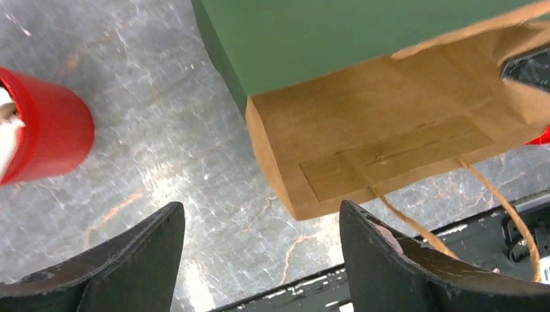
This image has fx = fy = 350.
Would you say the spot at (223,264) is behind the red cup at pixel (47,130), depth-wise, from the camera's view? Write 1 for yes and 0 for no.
1
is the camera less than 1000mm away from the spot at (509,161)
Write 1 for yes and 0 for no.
1
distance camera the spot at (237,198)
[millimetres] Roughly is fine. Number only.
426
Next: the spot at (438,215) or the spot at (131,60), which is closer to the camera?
spot at (131,60)
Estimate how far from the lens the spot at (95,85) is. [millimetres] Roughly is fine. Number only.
395
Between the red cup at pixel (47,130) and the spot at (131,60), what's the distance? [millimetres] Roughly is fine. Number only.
150
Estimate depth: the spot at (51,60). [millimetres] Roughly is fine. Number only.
387
